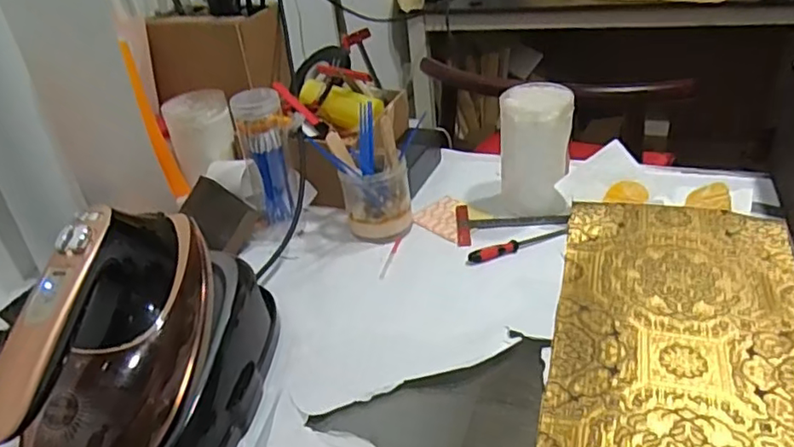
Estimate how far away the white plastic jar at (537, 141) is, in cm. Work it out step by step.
Opposite edges: (537, 82), (537, 215)
Real size ~ 16.2 cm
Size in pixels = 215 - 82 = 133 px
Focal length ~ 600 px
Distance = focal length * real size / size in pixels = 600 * 16.2 / 133 = 73.1 cm
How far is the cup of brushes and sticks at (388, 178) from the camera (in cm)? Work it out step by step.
Opposite edges: (358, 134), (400, 236)
Real size ~ 13.5 cm
Size in pixels = sqrt((400 - 358)**2 + (236 - 134)**2) = 110 px
Distance = focal length * real size / size in pixels = 600 * 13.5 / 110 = 73.6 cm
